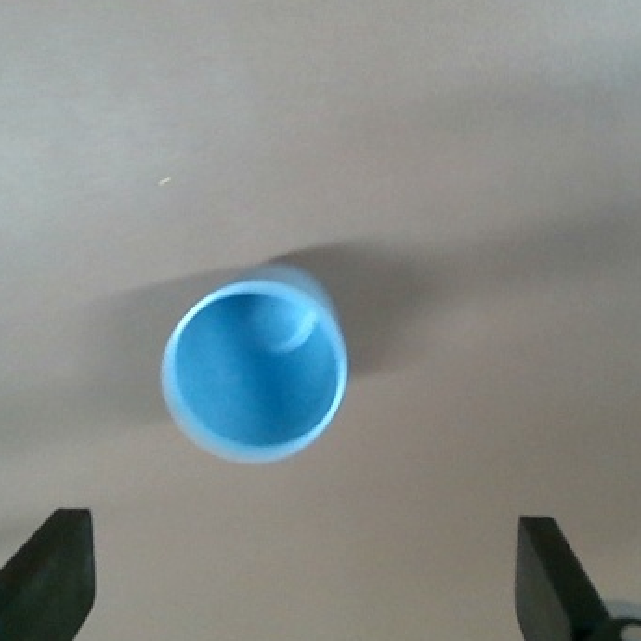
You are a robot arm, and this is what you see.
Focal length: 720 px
Looking at the image, does the cup sit to the right of the end effector? Write 1 for yes and 0 for no.
Answer: 0
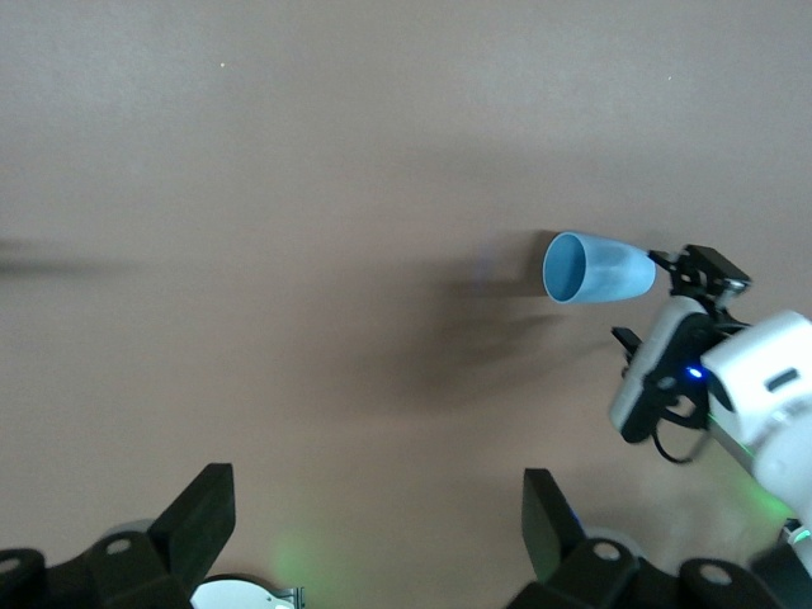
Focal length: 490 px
Looking at the image, does the cup sit to the right of the end effector? Write 1 for yes and 0 for no.
Answer: 1
